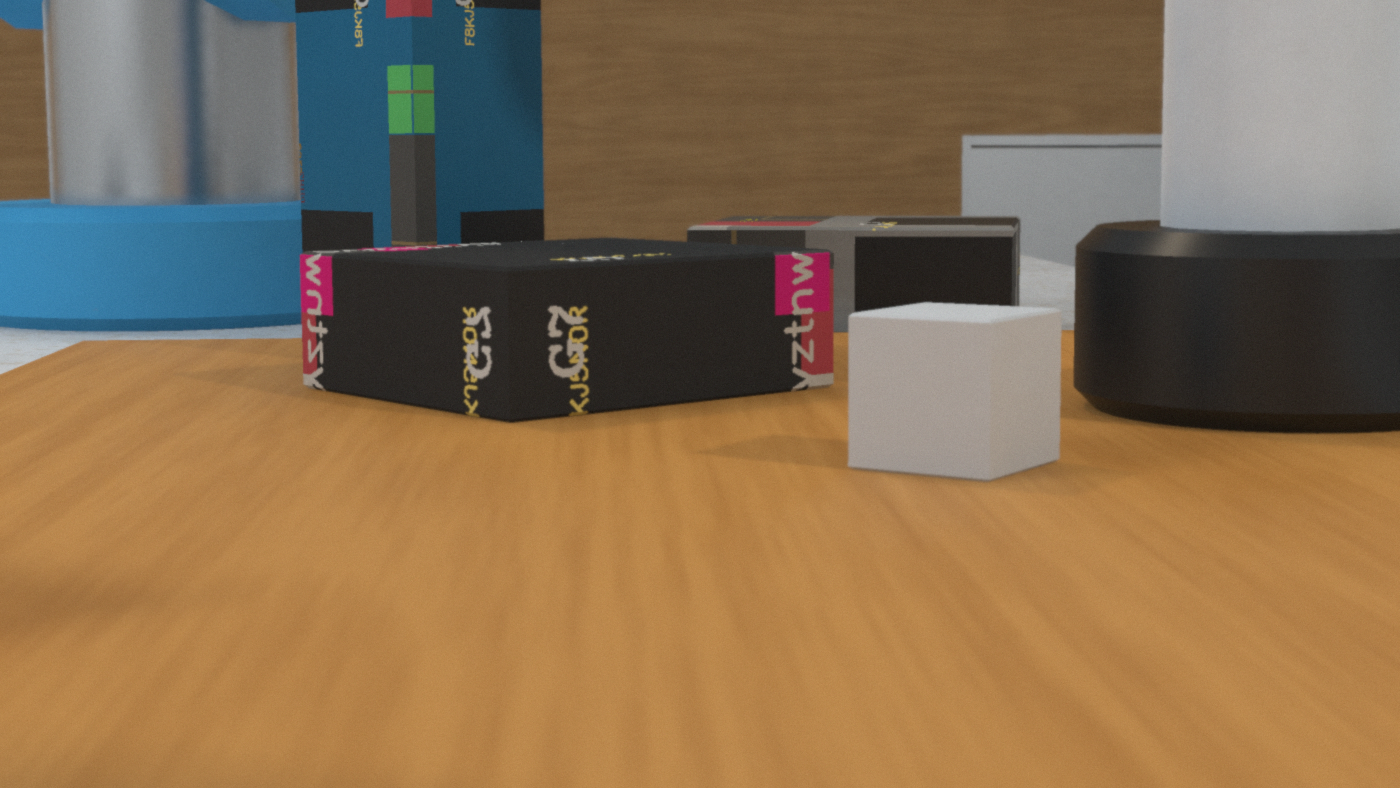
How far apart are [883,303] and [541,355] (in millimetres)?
202

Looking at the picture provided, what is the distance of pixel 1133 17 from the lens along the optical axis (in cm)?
311.3

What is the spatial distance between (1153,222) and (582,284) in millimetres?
115

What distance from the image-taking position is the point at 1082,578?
257mm

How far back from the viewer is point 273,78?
0.65 m

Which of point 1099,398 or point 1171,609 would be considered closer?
point 1171,609

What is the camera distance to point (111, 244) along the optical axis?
1.979 ft

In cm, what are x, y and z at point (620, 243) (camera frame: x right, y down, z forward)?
(-1.8, -3.3, 47.4)

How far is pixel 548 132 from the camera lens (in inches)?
112.80

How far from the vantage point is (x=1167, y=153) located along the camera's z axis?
1.328 feet

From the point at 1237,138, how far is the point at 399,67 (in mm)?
191

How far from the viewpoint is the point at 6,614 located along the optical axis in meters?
0.24

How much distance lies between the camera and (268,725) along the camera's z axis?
0.641 ft

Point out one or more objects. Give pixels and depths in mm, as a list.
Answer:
- box (566, 324): 402 mm

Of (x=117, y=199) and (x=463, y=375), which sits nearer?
(x=463, y=375)

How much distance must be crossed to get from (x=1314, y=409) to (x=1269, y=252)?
2.8 cm

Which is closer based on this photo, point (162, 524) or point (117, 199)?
point (162, 524)

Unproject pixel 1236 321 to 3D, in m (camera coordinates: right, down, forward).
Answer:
(0.094, -0.013, 0.375)
